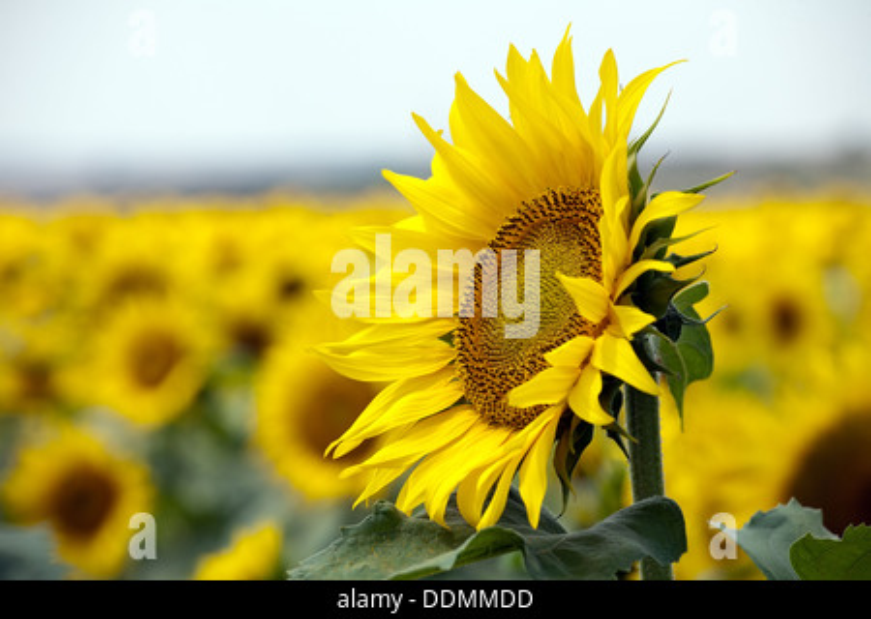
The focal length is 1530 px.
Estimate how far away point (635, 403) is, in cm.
58.4
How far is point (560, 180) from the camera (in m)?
0.62
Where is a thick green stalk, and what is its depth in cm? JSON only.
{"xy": [645, 463], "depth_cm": 58.9}
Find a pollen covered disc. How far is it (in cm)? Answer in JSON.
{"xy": [523, 304], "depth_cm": 62.3}
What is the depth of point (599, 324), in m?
0.57
